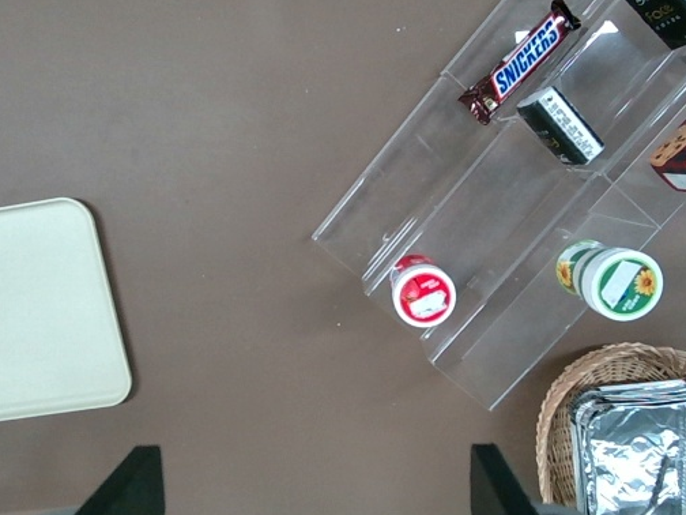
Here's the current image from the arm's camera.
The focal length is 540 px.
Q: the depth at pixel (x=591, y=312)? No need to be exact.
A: 62cm.
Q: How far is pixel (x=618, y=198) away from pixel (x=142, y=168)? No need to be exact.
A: 52cm.
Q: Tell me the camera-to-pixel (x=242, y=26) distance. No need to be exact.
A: 58cm.
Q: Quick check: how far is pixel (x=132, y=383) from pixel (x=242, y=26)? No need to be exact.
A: 43cm.
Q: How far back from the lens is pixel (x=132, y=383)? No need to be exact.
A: 66cm.
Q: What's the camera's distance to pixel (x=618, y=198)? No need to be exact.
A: 56cm.
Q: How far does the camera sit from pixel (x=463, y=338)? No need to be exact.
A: 62cm.
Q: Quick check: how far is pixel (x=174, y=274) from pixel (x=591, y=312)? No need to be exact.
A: 49cm.
